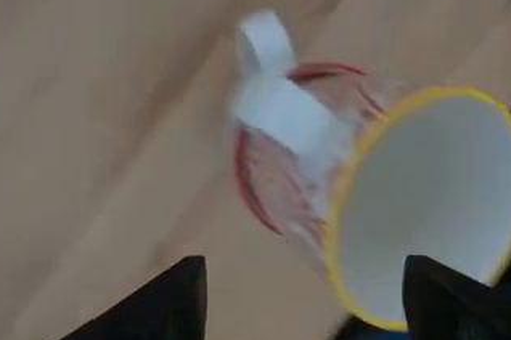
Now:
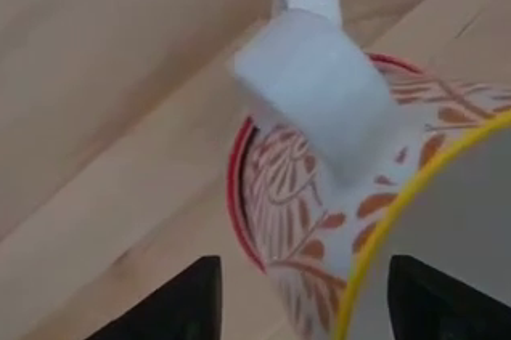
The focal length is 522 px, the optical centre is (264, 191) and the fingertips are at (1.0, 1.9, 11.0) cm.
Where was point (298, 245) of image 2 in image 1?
[295, 203]
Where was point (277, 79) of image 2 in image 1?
[265, 120]
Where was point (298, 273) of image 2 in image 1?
[299, 224]
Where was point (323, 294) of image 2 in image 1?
[320, 229]
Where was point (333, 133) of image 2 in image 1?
[300, 142]
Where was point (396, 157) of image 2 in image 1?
[341, 146]
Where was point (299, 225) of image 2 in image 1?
[292, 190]
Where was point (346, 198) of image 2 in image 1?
[315, 174]
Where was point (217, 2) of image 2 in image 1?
[193, 22]
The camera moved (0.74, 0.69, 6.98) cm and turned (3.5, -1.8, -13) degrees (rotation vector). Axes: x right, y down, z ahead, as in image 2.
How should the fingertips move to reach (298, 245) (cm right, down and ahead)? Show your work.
Match in image 1: (295, 203)
Lens distortion: small
With the camera's turn undone = (295, 203) rotated by (-3.5, 1.8, 13) degrees = (304, 243)
Disparity in x = 304 - 298 = 6 px, too small to triangulate
Depth by eye ≈ 11.5 cm
Right of the camera = (x - centre x) * depth / focal length = (298 - 264) * 11.5 / 522 = 0.7 cm
Down from the camera = (y - centre y) * depth / focal length = (245 - 191) * 11.5 / 522 = 1.2 cm
Offset = (right, down, depth) - fingertips = (0.7, 1.2, 11.5) - (1.0, 1.9, 11.0) = (-0.3, -0.7, 0.5) cm
Is that point where the fingertips would close? maybe
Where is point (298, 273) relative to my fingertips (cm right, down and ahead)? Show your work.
Match in image 1: (299, 224)
Lens distortion: small, but there's too little parallax to triangulate reliably
Depth by eye ≈ 11.4 cm
Right of the camera = (x - centre x) * depth / focal length = (298 - 264) * 11.4 / 522 = 0.7 cm
Down from the camera = (y - centre y) * depth / focal length = (273 - 191) * 11.4 / 522 = 1.8 cm
Offset = (right, down, depth) - fingertips = (0.7, 1.8, 11.4) - (1.0, 1.9, 11.0) = (-0.3, -0.1, 0.4) cm
Is that point where the fingertips would close? yes
